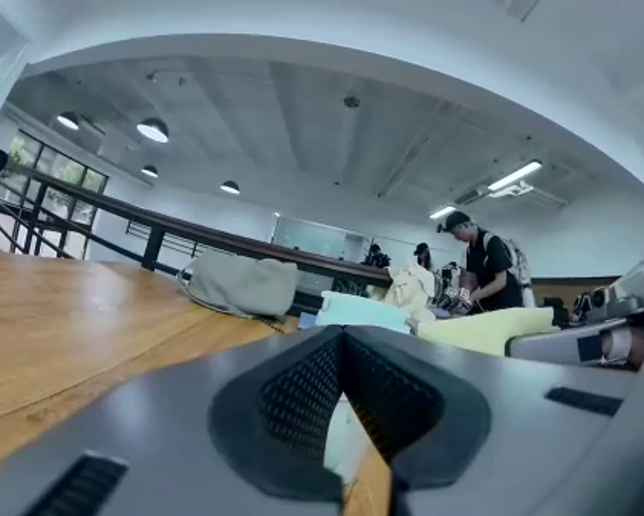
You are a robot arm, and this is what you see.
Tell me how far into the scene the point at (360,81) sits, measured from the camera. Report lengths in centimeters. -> 256.0 cm.
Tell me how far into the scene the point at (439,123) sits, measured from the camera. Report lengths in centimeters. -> 276.6 cm.
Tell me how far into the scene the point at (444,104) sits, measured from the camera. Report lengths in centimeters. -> 238.7 cm.
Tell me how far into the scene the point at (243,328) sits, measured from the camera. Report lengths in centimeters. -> 60.9 cm.
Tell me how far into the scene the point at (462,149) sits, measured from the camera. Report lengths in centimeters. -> 314.7 cm.
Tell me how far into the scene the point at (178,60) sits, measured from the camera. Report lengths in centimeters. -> 247.8 cm.
